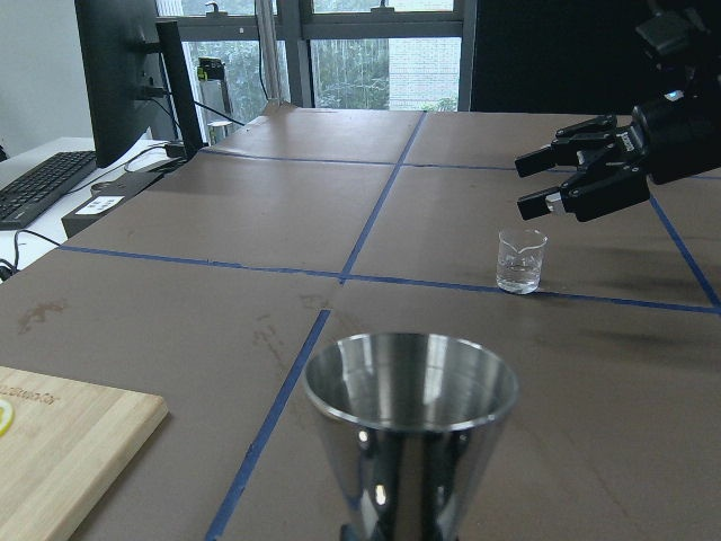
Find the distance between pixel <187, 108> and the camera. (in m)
~1.095 meters
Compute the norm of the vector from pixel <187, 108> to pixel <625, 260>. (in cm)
~88.9 centimeters
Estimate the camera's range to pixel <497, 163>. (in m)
~0.929 meters
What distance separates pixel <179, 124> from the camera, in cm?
~110.7 centimeters
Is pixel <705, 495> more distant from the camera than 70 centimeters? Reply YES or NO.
NO
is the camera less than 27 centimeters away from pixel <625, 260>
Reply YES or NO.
NO
